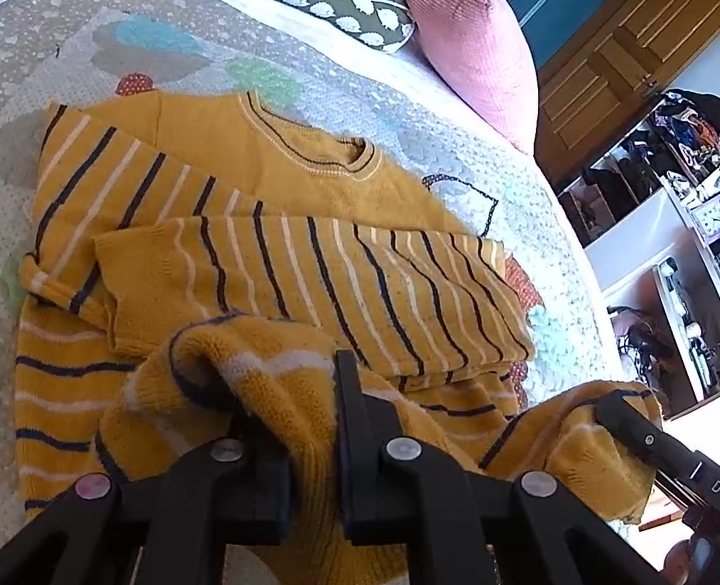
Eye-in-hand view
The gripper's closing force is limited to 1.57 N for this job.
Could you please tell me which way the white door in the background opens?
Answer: The door is brown, not white, and its opening direction isn't clear.
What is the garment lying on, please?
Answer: A bed with a patterned cover.
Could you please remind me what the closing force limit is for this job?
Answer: 1.57 N.
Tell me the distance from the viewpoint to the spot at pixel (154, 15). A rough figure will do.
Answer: Estimated at 361 mm.
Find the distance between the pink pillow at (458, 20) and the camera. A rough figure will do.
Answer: I'd say 508 mm.
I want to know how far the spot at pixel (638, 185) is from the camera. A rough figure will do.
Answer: Its depth is about 1876 mm.
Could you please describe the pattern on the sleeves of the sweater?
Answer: The sleeves have alternating dark and pale stripes on a mustard-yellow background.
